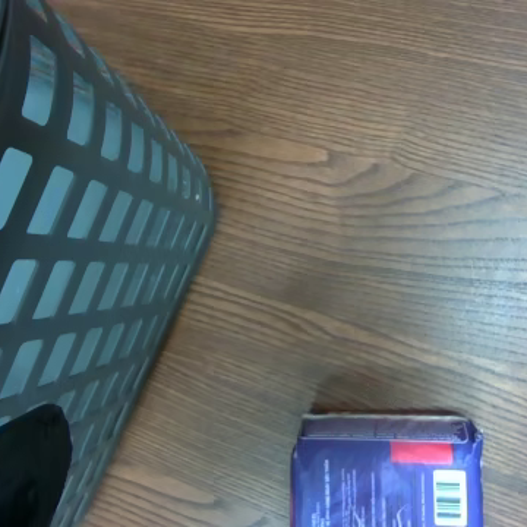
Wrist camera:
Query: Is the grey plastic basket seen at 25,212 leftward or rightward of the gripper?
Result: left
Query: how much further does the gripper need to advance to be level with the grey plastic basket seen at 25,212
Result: 83 millimetres
